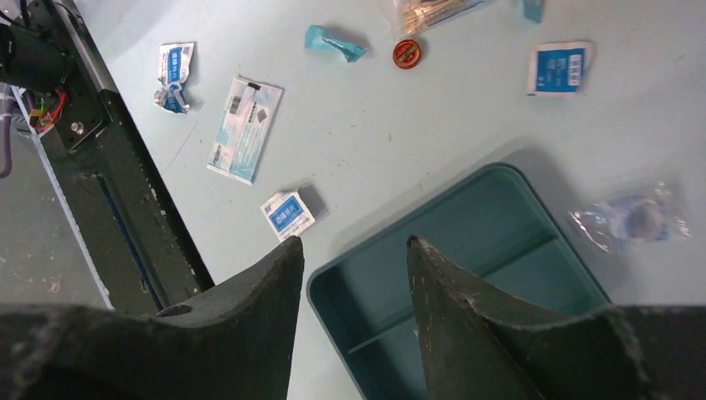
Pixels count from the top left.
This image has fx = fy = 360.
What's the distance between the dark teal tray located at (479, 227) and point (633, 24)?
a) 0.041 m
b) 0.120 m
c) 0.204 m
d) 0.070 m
c
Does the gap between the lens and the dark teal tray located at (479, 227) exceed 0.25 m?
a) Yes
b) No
a
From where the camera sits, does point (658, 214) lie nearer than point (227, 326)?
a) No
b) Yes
a
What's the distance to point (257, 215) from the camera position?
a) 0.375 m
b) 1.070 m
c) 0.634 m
a
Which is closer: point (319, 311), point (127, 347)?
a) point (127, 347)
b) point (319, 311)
a
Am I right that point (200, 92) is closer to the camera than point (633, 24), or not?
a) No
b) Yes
a
